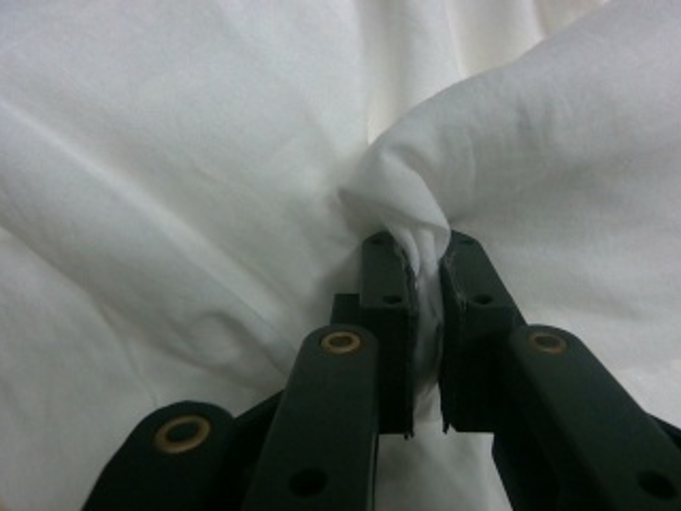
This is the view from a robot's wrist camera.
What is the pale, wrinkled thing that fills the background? It is a piece of white cloth.
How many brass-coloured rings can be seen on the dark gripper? There are three brass-coloured rings visible on the gripper.
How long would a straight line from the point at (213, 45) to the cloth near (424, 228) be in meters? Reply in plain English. Close to 0.095 meters.
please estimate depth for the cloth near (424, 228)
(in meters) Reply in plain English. About 0.107 meters.
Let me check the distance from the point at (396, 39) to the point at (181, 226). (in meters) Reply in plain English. Just about 0.104 meters.
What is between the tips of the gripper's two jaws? A pinched fold of white fabric is between the gripper's jaws.
